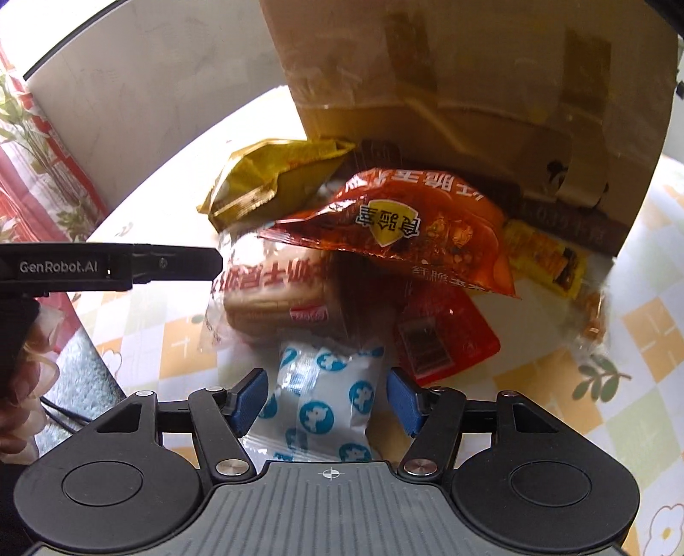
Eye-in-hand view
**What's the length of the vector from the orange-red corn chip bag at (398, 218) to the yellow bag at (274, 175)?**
about 4.6 in

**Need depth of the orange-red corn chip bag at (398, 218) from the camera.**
about 6.2 in

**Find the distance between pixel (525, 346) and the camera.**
about 6.7 in

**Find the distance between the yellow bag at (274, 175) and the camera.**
about 9.0 in

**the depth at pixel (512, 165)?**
about 7.2 in

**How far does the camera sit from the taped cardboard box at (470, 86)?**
about 6.0 in

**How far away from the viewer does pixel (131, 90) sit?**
about 30.6 in

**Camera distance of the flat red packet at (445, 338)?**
about 7.2 in

